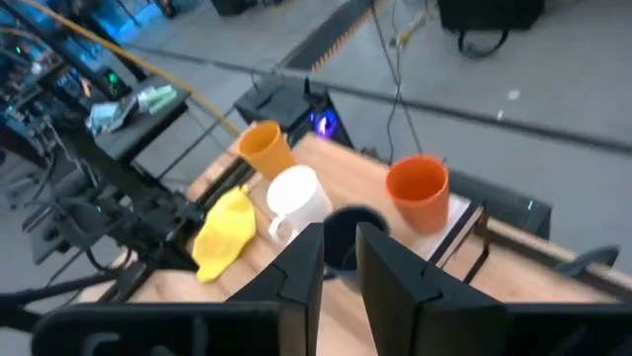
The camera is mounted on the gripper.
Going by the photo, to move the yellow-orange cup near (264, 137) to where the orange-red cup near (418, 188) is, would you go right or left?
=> right
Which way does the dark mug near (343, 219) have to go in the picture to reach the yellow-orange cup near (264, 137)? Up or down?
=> up
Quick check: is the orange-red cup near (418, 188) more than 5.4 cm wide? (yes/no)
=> yes
